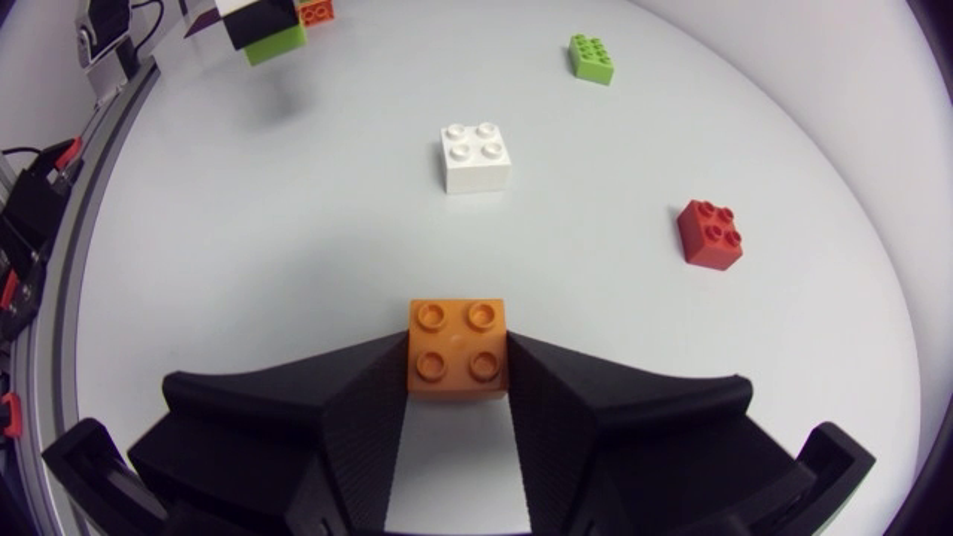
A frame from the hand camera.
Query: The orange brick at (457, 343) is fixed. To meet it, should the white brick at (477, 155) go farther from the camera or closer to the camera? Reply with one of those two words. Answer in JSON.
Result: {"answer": "closer"}
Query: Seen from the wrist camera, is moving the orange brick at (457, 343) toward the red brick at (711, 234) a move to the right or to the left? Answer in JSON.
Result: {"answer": "right"}
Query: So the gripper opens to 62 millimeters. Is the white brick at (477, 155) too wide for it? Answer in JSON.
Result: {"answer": false}
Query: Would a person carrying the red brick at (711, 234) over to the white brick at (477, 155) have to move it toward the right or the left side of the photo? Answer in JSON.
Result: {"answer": "left"}
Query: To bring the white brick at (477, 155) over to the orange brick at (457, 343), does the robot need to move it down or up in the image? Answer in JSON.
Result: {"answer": "down"}
